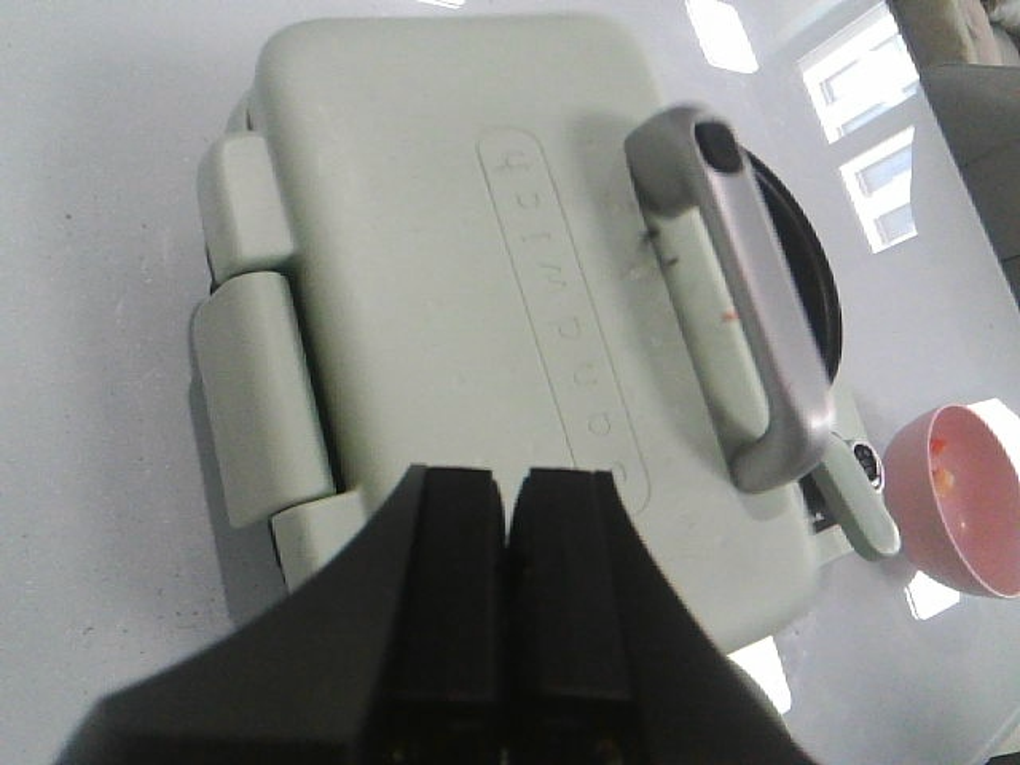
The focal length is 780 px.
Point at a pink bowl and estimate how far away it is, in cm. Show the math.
Location: (950, 474)
Edges: (952, 405), (952, 587)
Span in the image = 587 − 405 = 182 px
True span ≈ 12.9 cm
Depth = focal length × true span / span in the image = 780 × 12.9 / 182 = 55.3 cm
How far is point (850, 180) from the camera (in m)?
0.728
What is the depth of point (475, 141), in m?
0.288
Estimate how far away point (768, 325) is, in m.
0.270
